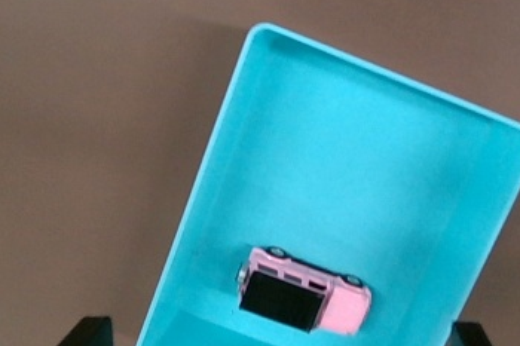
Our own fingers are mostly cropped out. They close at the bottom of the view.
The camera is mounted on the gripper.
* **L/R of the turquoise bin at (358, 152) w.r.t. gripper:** Right.
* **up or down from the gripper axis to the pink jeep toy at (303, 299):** Down.
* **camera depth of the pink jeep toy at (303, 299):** 20.8 in.
